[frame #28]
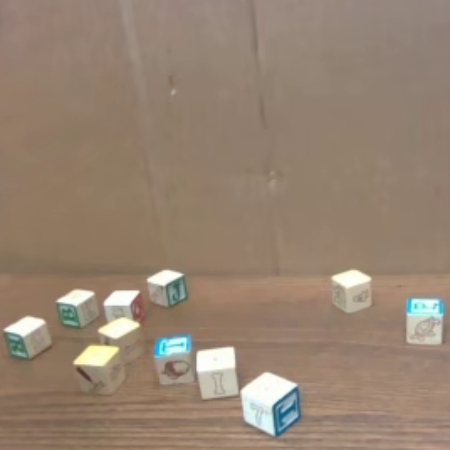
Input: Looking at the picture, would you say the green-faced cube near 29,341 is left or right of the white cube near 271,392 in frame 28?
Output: Left.
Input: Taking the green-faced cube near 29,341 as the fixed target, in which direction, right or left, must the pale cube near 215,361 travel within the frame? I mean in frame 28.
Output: Left.
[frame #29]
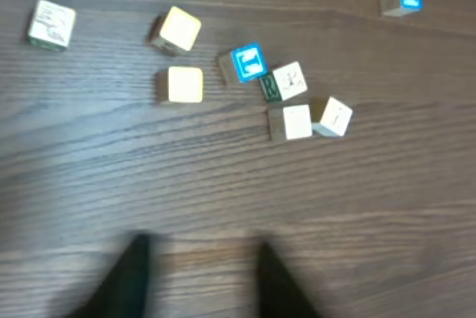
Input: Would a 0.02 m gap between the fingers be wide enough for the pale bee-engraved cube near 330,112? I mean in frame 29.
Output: No.
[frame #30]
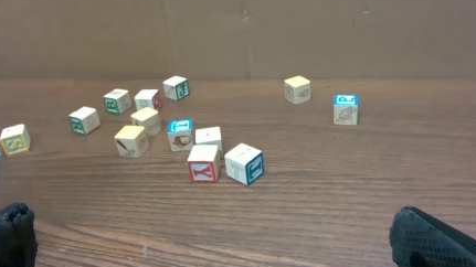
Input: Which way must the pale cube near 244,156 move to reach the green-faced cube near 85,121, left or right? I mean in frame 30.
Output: Left.
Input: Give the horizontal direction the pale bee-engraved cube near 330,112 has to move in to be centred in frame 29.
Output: Left.
